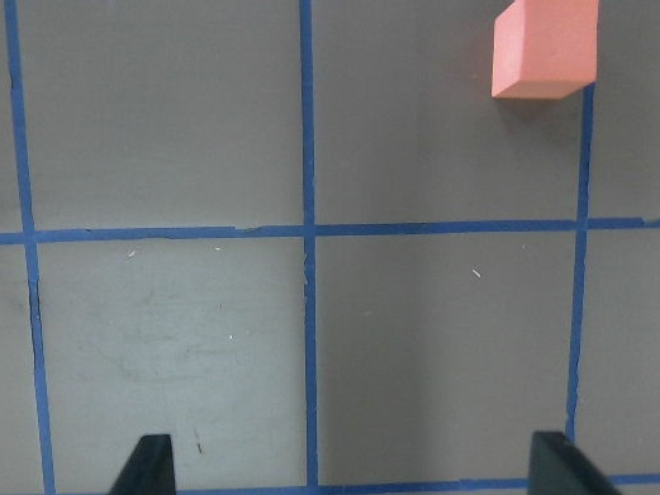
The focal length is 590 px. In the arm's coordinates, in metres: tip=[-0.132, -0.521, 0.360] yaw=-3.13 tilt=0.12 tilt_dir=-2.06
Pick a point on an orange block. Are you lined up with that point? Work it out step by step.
Orange block: pixel (544, 37)
Going straight down, the gripper lands at: (307, 303)
Gap right in the image ≈ 0.178 m
Gap up in the image ≈ 0.204 m
Image right, in the arm's axes = (cos(yaw), sin(yaw)) = (cos(-3.13), sin(-3.13)) = (-1.000, -0.012)
Image up, in the arm's axes = (-sin(yaw), cos(yaw)) = (0.012, -1.000)
Move = gap right × image right + gap up × image up = 0.178 × (-1.000, -0.012) + 0.204 × (0.012, -1.000) = (-0.176, -0.206) m
New position = tip + move = (-0.132, -0.521) + (-0.176, -0.206) = (-0.308, -0.727) m
Length of the move = √((-0.176)² + (-0.206)²) = 0.271 m
Lined up (within 0.02 m)? 0.271 ≥ 0.02, so no
